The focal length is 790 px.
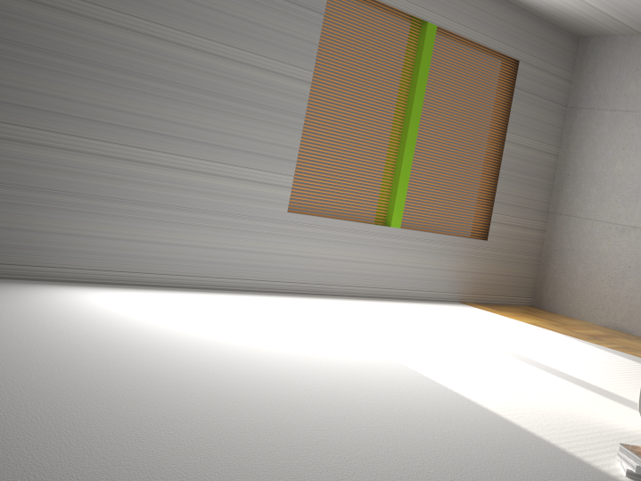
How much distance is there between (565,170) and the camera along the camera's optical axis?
8.93m

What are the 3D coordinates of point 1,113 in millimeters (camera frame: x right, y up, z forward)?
(-1952, 772, 4748)

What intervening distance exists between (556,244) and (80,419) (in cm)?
708

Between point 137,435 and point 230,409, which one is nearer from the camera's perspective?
point 137,435

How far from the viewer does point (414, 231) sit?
24.7 ft

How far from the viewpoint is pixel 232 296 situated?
5.95 meters

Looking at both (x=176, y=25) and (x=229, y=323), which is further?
(x=176, y=25)

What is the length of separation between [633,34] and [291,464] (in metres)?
7.22

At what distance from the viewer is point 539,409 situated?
4.30m

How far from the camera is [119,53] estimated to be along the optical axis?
204 inches

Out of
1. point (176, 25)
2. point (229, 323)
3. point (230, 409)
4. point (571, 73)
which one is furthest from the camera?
point (571, 73)

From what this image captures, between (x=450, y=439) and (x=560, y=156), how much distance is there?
20.4ft

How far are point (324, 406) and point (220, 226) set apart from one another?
8.81ft

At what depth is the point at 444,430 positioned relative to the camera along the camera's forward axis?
3569 millimetres

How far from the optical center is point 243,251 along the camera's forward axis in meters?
6.20

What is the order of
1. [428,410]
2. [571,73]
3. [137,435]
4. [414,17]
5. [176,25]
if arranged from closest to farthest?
[137,435], [428,410], [176,25], [414,17], [571,73]

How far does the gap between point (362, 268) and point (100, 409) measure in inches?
171

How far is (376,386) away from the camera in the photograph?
4.10 meters

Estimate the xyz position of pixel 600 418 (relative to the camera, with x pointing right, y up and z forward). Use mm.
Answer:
(1490, -940, 4344)

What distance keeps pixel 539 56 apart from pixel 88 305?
19.1 feet

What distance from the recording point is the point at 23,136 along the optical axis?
16.0 feet

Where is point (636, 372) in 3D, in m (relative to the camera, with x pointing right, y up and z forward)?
(2.35, -0.97, 6.03)

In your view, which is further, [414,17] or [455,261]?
[455,261]
